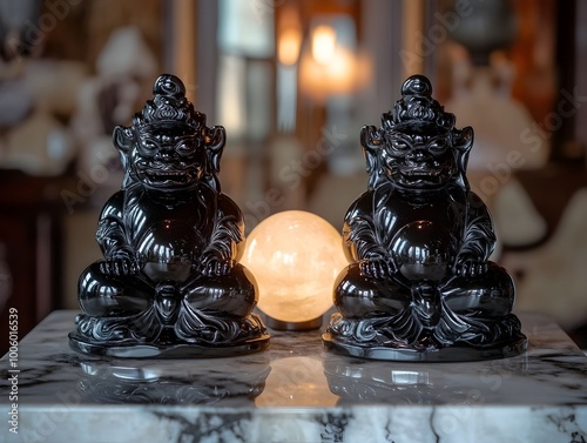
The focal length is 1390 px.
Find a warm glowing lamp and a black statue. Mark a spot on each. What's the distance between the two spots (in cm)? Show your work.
Warm glowing lamp: pixel (295, 267), depth ≈ 105.3 cm
Black statue: pixel (420, 247), depth ≈ 96.6 cm
Gap in the image plane ≈ 8.9 cm
Depth gap = 105.3 - 96.6 = 8.7 cm
Total distance = sqrt(gap in the image plane^2 + depth gap^2) = sqrt(8.9^2 + 8.7^2) = 12.4 cm
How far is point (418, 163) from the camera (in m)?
0.987
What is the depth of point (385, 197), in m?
1.005
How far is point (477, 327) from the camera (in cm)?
96.8
